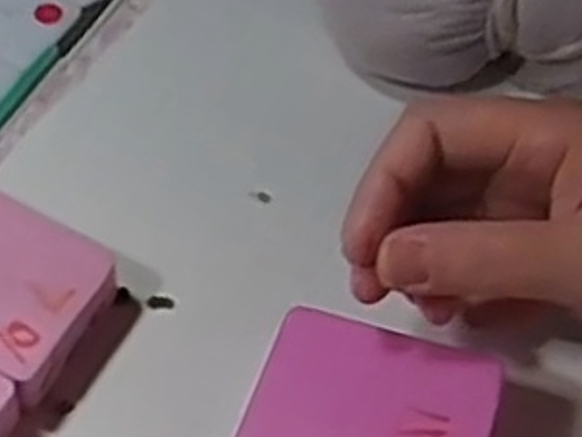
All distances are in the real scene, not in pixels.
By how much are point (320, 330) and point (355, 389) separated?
2.3cm

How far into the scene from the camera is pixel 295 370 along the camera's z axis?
36.6cm

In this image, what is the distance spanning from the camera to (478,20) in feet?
1.44

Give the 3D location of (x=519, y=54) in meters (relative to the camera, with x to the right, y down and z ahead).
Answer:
(0.083, -0.060, 0.459)

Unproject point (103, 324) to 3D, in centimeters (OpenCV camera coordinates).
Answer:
(-6.1, 3.5, 39.9)

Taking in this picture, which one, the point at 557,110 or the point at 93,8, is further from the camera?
the point at 93,8

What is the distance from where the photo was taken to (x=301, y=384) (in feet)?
1.19

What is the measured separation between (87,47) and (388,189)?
172mm

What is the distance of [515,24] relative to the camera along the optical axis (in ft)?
1.46

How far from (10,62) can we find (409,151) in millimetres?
172

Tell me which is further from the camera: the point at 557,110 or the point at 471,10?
the point at 471,10

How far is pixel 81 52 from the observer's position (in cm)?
46.5

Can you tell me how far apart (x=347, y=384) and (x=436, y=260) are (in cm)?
5.0

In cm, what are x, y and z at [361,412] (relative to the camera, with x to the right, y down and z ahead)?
(2.0, 5.6, 35.6)

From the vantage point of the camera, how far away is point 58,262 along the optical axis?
38.4 centimetres

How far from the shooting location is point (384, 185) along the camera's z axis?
0.34m

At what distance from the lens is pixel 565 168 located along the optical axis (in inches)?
13.55

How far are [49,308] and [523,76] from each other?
20.1 cm

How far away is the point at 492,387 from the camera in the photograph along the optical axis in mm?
357

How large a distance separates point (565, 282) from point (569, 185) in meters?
0.03
